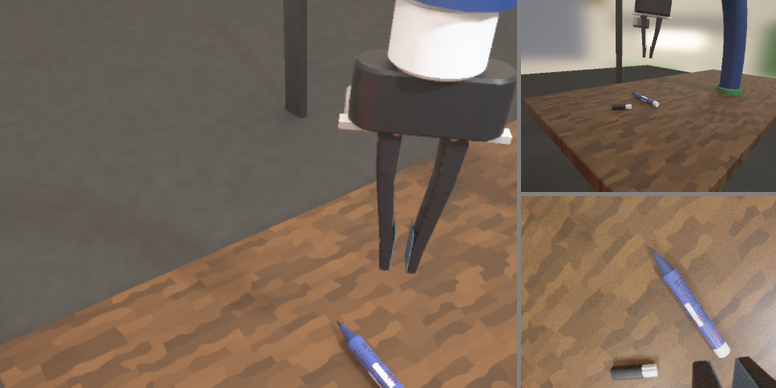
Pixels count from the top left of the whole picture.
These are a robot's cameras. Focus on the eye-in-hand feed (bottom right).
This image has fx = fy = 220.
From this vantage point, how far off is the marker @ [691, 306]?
19.6 centimeters
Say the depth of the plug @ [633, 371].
21.7 centimeters
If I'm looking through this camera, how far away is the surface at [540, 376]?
25.2 centimeters
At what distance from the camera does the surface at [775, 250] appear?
19.0 centimeters
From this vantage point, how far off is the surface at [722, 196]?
18.7 centimeters
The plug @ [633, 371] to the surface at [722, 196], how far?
19.8 centimeters
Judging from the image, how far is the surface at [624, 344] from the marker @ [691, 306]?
8.4 centimeters
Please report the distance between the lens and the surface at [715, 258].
19.9 centimeters
